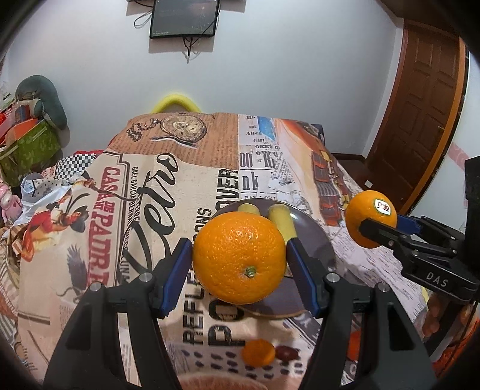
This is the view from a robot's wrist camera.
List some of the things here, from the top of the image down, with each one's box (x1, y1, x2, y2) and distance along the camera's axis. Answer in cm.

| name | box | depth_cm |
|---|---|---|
| yellow curved tube | [151, 94, 202, 113] | 103.2 |
| gray plate | [212, 198, 335, 318] | 19.2 |

